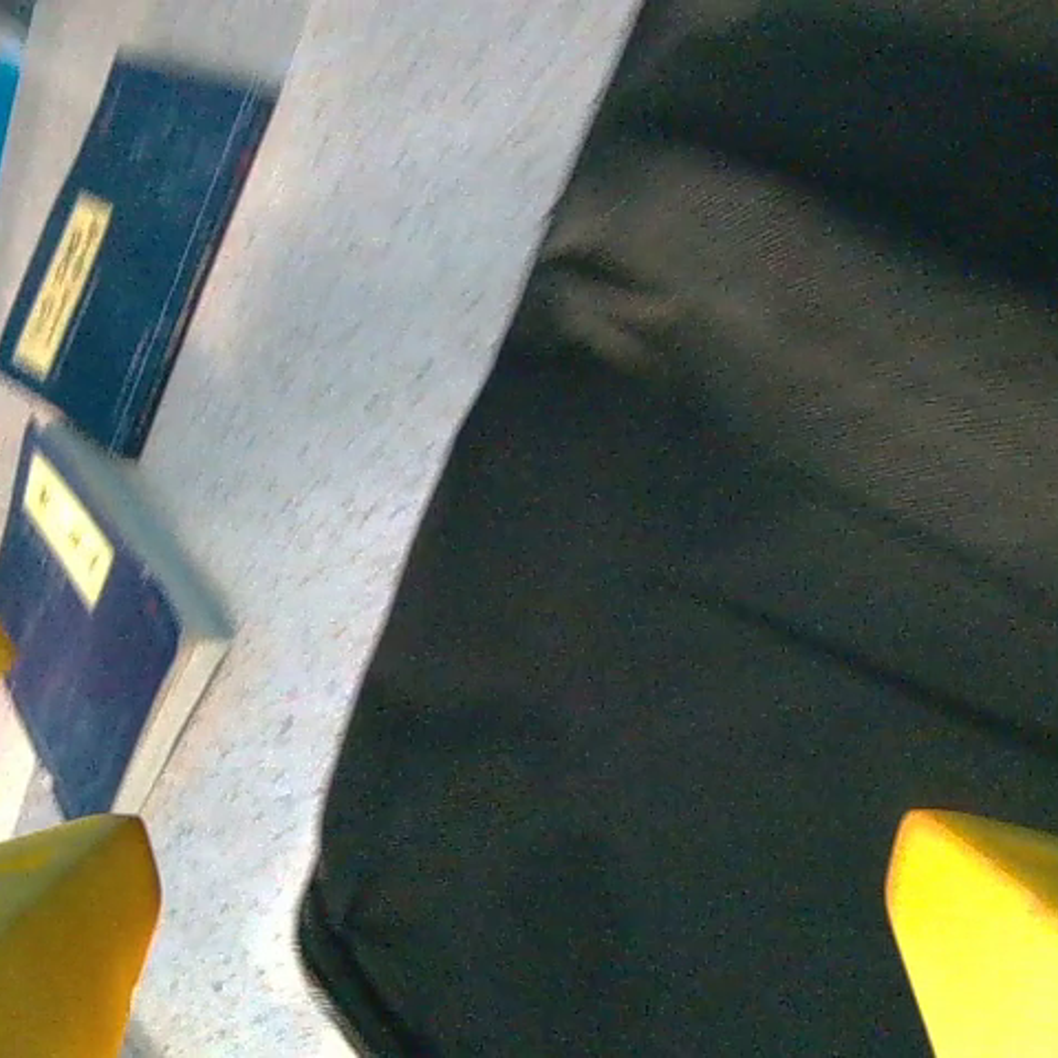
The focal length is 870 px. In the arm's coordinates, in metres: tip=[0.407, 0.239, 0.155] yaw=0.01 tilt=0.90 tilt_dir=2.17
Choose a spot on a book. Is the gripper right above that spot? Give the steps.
Book: at (144, 203)
Spot straight below the gripper: (822, 805)
Offset right in the picture ≈ -0.305 m
Offset up in the picture ≈ 0.278 m
Picture right, in the arm's axes = (cos(yaw), sin(yaw)) = (cos(0.01), sin(0.01)) = (1.000, 0.010)
Picture up, in the arm's axes = (-sin(yaw), cos(yaw)) = (-0.010, 1.000)
Move = offset right * picture right + offset up * picture up = -0.305 * (1.000, 0.010) + 0.278 * (-0.010, 1.000) = (-0.308, 0.275) m
Goal = tip + move = (0.407, 0.239) + (-0.308, 0.275) = (0.099, 0.514) m
Distance to move = sqrt((-0.308)^2 + 0.275^2) = 0.413 m
Lined up (within 0.02 m)? 0.413 >= 0.02, so no
